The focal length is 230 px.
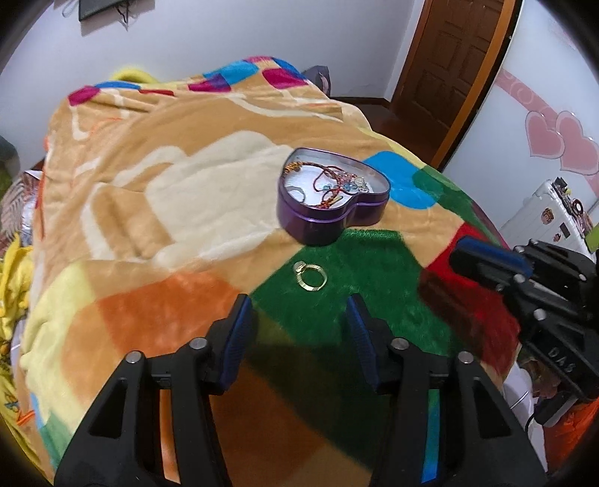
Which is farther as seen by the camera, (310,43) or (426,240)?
(310,43)

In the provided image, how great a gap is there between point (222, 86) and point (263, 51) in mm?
850

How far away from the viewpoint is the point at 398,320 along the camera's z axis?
14.5 cm

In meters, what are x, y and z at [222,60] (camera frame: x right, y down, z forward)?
(-0.435, -1.023, 0.950)

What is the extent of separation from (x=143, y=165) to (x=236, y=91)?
0.45 meters

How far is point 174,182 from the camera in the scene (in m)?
0.20

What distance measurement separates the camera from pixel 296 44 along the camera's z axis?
41.33 inches

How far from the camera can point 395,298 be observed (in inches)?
6.15

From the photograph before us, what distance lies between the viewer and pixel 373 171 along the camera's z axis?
0.669 feet

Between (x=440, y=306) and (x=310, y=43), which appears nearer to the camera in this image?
(x=440, y=306)

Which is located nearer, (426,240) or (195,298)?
(195,298)

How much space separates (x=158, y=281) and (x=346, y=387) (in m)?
0.14

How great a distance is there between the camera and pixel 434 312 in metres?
0.15

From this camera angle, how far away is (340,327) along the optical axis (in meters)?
0.14

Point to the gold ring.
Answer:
(311, 276)

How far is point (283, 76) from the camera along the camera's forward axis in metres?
0.54

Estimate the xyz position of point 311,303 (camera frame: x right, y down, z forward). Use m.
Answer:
(0.008, 0.041, 0.149)

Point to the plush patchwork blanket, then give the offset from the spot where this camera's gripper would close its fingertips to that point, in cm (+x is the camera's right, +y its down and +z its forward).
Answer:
[157,195], offset (-13.7, -7.9, 5.8)

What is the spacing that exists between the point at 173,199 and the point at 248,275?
0.356 feet
